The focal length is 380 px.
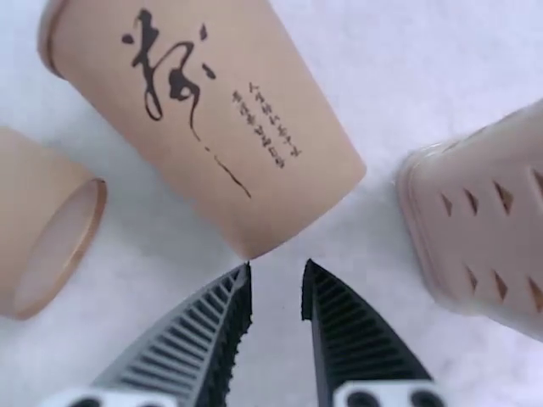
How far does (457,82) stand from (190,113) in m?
0.116

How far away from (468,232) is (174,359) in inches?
3.76

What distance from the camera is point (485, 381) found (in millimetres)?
160

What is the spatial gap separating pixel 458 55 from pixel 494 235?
0.085 meters

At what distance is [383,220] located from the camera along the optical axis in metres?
0.158

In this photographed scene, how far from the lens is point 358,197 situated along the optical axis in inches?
6.21

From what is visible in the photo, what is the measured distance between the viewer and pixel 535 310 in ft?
0.336

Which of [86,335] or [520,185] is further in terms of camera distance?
[86,335]

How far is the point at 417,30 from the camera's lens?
15.8cm

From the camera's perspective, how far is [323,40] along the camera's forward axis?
0.515 feet

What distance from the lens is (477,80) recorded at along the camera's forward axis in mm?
160

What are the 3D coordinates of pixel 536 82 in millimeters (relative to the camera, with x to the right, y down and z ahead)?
(114, -49, 161)

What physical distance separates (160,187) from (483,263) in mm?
116

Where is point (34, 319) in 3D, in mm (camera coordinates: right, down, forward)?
(-90, 47, 152)

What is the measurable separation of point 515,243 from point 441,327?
0.227 ft

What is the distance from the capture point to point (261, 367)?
15.6 centimetres

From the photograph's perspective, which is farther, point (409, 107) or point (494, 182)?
point (409, 107)

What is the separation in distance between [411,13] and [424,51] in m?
0.016

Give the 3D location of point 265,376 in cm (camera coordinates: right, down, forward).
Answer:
(0.1, 7.2, 15.6)

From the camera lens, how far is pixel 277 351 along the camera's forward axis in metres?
0.156

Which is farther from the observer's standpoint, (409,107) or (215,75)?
(409,107)
